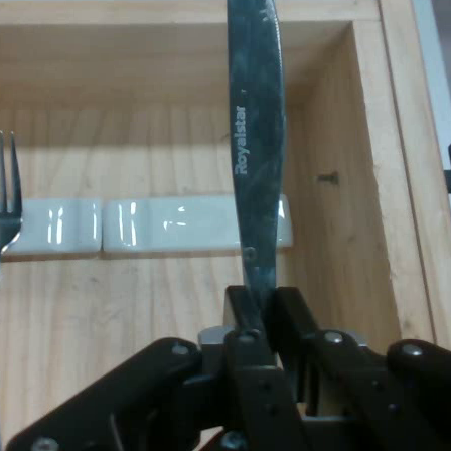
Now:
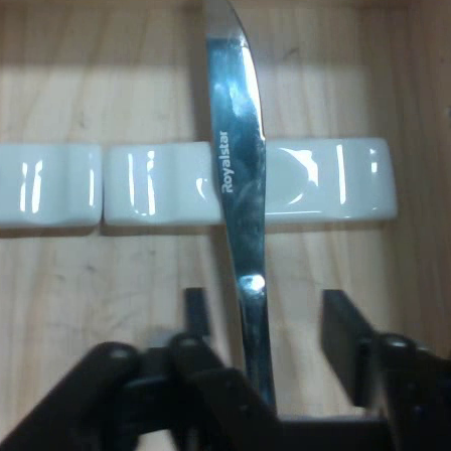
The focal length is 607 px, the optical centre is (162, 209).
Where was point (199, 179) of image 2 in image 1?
[165, 221]
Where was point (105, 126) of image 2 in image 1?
[103, 186]
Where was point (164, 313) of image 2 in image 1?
[143, 309]
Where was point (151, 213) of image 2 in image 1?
[133, 244]
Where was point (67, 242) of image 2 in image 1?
[79, 263]
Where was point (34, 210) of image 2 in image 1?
[58, 242]
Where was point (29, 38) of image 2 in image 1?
[52, 128]
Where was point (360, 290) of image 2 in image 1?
hidden
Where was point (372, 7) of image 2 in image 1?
hidden
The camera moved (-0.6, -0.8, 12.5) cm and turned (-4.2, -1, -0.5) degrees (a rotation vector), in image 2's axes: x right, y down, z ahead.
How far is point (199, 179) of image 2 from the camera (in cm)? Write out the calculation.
Match in image 1: (165, 221)
Lens distortion: small
Without the rotation = (165, 221) rotated by (4.2, 1, 0.5) degrees = (176, 177)
Disparity in x = 176 - 199 = -23 px
Pixels from centre = 176 - 162 = 14 px
Depth = (focal length * move right - pixels from centre * move ahead) / disparity = (607 * (-0.6) - 14 * 12.5) / (-23) = (-364.2 - 175) / (-23) = -539.2 / (-23) = 23.4 cm
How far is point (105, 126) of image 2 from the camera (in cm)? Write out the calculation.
Match in image 1: (103, 186)
Lens distortion: small
Without the rotation = (103, 186) rotated by (4.2, 1, 0.5) degrees = (114, 141)
Disparity in y = 141 - 126 = 15 px
Pixels from centre = 141 - 209 = -68 px
Depth = (focal length * move down - pixels from centre * move ahead) / disparity = (607 * (-0.8) - (-68) * 12.5) / 15 = (-485.6 - (-850)) / 15 = 364.4 / 15 = 24.3 cm
